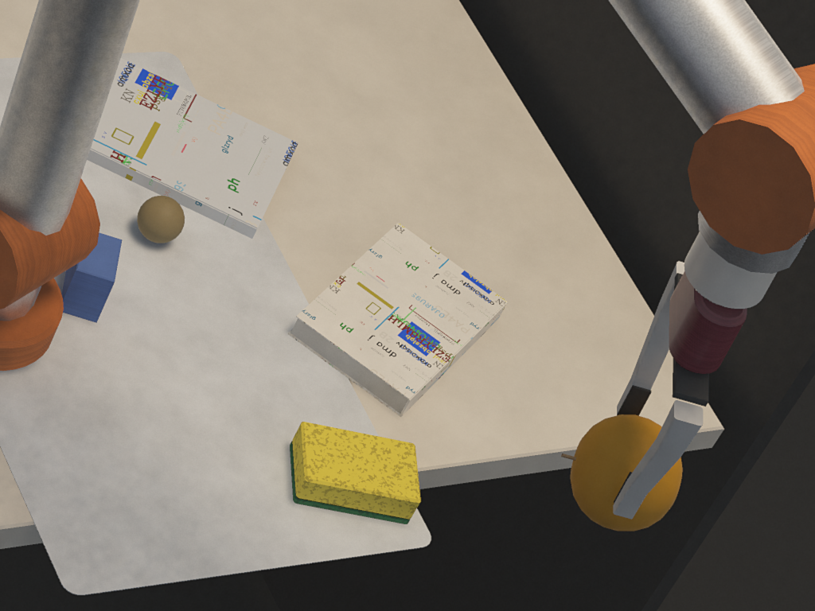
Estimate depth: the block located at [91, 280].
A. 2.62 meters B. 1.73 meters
A
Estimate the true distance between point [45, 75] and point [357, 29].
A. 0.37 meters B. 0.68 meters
B
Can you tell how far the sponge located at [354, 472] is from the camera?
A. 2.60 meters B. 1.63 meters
A
